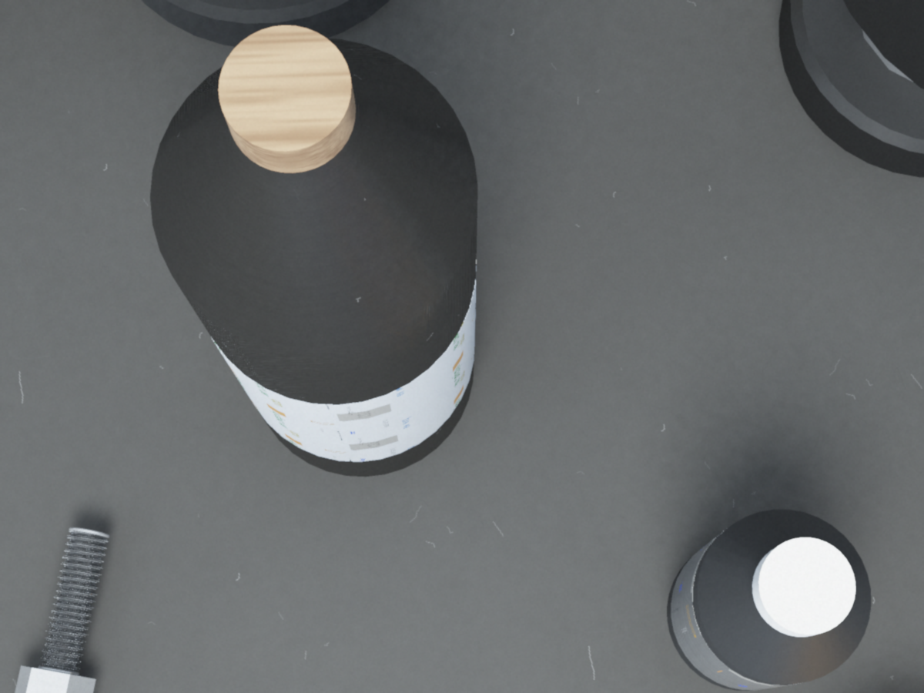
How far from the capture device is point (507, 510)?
0.69 metres

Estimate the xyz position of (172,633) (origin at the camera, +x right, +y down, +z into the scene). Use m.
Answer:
(-0.111, 0.110, 0.683)

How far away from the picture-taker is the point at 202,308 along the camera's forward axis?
0.47 m

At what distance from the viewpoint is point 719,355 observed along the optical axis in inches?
27.80

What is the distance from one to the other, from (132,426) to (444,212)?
0.28 m

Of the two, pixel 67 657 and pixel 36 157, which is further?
pixel 36 157

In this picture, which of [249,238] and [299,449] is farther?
[299,449]

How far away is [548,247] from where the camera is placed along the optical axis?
28.18 inches

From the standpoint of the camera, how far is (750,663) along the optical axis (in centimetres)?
58.4

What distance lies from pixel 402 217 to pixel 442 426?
22.7 cm

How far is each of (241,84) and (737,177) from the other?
0.36 m

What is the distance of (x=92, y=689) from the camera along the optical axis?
66.6cm

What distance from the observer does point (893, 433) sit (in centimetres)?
69.9

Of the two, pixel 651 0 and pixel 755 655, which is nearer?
pixel 755 655

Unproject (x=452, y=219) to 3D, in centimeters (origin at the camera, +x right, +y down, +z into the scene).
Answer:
(-0.3, -3.3, 46.6)

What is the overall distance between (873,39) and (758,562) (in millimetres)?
206

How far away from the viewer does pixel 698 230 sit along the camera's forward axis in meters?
0.72
